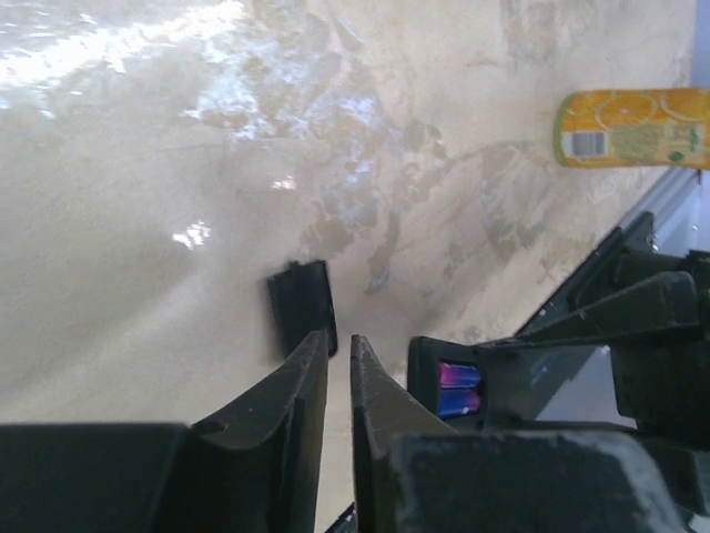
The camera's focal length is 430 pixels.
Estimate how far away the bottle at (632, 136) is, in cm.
33.1
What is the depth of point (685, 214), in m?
0.64
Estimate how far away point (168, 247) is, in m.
0.19
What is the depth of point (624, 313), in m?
0.19
